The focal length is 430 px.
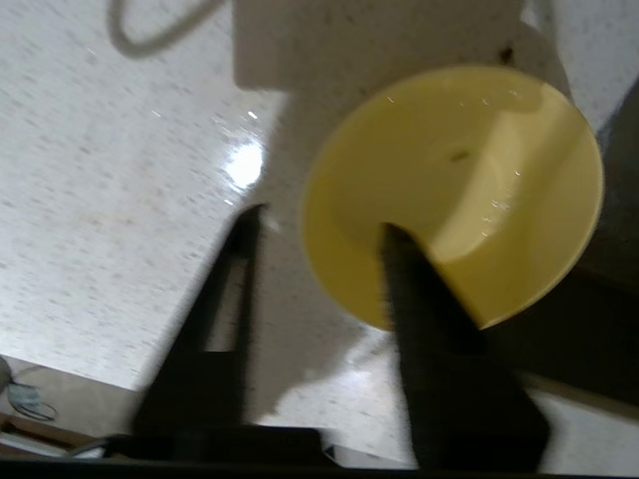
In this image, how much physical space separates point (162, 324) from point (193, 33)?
0.559 feet

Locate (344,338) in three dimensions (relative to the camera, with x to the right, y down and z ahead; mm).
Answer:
(16, 65, 283)

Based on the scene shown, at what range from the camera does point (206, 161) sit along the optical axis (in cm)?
21.9

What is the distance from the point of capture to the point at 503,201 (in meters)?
0.229

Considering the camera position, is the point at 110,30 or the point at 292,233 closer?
the point at 110,30

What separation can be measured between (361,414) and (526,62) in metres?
0.244

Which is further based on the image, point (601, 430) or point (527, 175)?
point (601, 430)

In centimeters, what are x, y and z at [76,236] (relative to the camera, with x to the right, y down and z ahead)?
(-13.8, -0.2, 23.3)

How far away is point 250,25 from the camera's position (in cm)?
19.0

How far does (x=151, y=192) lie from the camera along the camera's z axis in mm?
224

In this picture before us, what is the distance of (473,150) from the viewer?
221mm

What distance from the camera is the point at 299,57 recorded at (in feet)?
0.654

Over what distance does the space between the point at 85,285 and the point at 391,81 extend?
0.676 feet

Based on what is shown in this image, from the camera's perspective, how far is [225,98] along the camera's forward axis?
20.5cm

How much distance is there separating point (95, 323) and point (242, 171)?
0.141m

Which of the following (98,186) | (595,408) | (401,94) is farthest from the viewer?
(595,408)

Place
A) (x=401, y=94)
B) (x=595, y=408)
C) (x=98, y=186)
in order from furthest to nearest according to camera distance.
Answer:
(x=595, y=408), (x=98, y=186), (x=401, y=94)

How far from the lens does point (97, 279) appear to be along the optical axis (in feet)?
0.813

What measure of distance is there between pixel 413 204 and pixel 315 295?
0.264 feet

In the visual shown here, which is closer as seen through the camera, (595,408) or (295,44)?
(295,44)

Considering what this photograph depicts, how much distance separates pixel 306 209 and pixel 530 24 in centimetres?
13.1

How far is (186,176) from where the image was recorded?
0.728 ft

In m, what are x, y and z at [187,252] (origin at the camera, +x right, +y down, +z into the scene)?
(-0.076, 0.007, 0.244)
